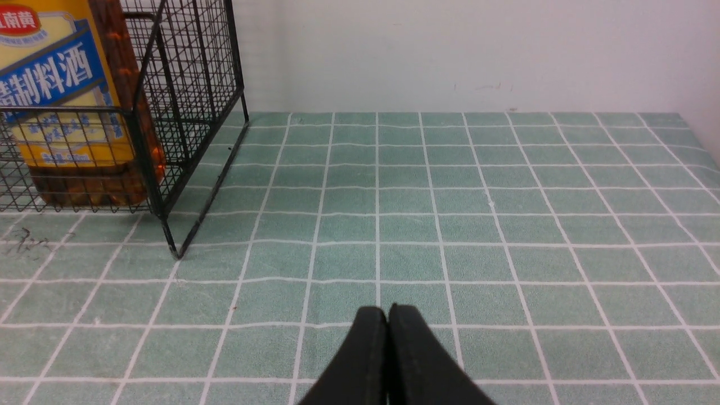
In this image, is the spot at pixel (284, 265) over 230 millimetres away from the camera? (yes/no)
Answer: yes
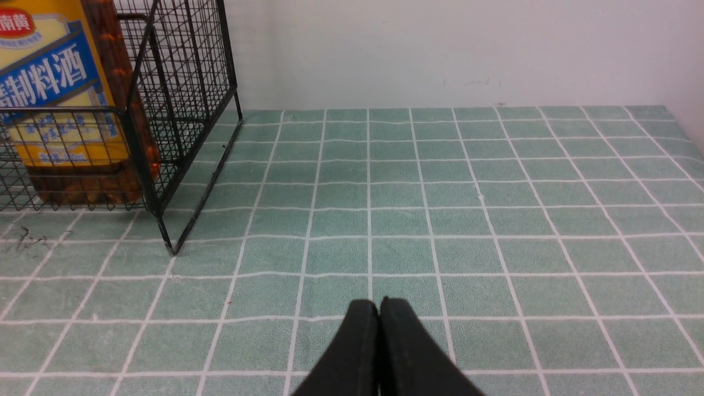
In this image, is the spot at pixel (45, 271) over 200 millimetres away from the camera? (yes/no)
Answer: yes
